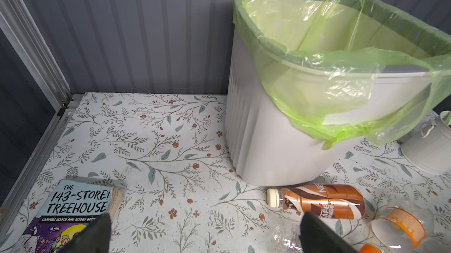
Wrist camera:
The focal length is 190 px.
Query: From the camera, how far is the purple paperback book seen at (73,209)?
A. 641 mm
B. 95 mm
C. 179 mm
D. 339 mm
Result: D
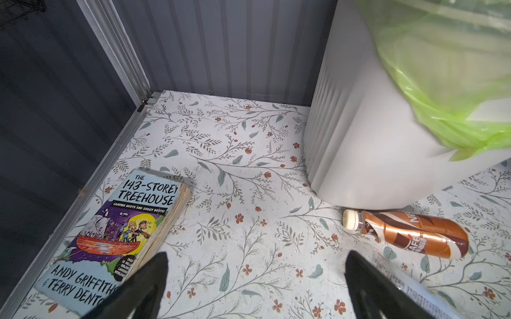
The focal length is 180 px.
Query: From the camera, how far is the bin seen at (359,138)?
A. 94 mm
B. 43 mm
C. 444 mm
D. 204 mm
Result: D
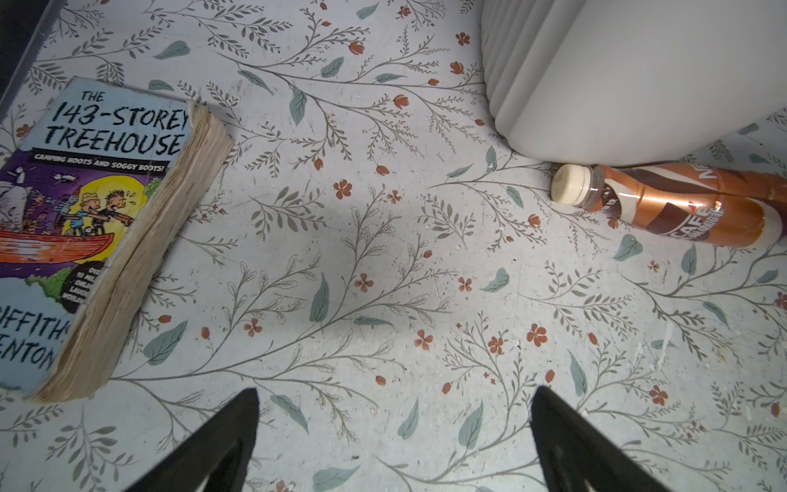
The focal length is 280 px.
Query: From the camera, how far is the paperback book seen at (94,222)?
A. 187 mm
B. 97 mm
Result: A
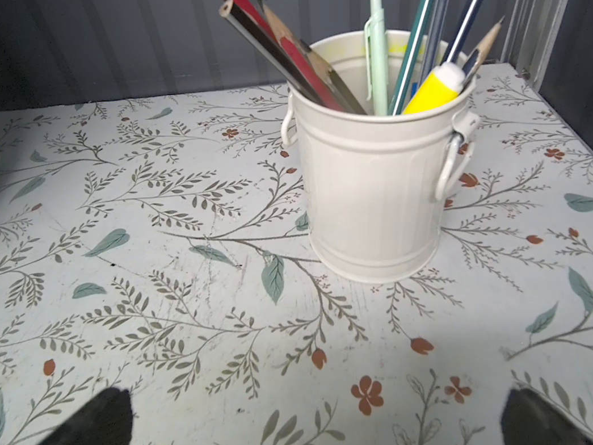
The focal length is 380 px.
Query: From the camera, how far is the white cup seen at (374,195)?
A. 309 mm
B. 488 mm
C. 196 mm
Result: C
